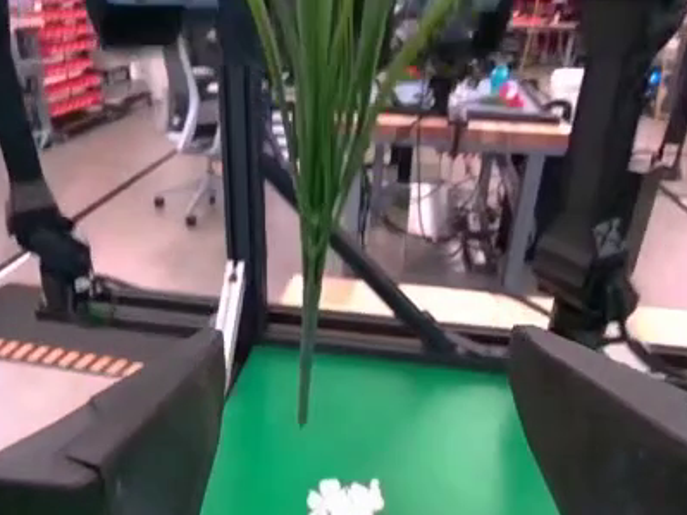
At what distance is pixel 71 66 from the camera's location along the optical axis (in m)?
4.510

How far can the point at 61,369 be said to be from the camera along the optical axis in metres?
1.935

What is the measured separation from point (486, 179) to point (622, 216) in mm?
2260

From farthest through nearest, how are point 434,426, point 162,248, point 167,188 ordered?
point 167,188 > point 162,248 > point 434,426

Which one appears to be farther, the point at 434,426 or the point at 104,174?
the point at 104,174

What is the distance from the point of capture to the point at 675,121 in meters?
4.253

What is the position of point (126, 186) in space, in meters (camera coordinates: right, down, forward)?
(-1.450, -0.470, 3.626)

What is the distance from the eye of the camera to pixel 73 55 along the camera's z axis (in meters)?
4.512

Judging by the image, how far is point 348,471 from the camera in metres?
0.489

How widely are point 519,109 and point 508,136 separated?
19.9 cm

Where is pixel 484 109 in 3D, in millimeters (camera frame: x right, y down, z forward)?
(484, -513, 1977)

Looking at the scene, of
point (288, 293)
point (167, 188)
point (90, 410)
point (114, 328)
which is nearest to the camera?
point (90, 410)

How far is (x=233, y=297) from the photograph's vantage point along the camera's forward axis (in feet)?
1.960

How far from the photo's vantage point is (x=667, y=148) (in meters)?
4.353

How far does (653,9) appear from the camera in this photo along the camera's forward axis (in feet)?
1.423

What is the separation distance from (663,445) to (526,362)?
0.107 ft

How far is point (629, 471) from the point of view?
0.074 meters

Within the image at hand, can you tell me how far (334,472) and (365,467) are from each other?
0.029m

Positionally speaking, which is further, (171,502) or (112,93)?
(112,93)

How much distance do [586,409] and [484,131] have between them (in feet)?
6.161

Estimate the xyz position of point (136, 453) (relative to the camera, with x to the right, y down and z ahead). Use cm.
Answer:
(-2.5, 2.4, 6.5)

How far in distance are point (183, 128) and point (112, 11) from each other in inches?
116.51
